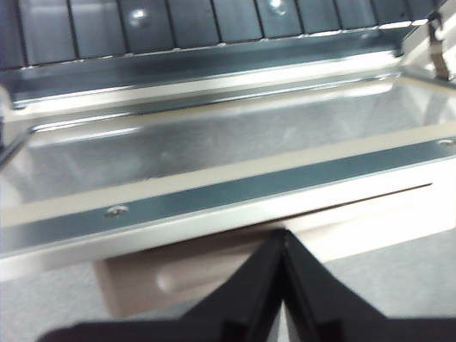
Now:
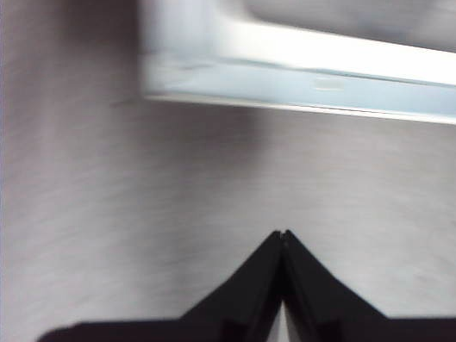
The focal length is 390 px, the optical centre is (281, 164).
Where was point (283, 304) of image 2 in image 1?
on the gripper
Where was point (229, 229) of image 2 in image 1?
out of view
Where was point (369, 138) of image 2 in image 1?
out of view
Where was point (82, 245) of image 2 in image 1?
out of view
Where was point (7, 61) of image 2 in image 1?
out of view
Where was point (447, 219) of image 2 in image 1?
out of view
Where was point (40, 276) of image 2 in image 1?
out of view
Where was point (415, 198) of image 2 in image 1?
out of view
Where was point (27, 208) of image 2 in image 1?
out of view
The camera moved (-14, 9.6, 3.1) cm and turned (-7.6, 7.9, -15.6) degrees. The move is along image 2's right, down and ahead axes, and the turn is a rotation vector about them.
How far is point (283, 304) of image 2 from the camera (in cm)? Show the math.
Same point in image 1: it moves with the camera, so can't triangulate
Estimated depth: about 12.1 cm
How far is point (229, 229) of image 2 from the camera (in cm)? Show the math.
Same point in image 1: out of view, so can't triangulate
Estimated depth: about 22.9 cm
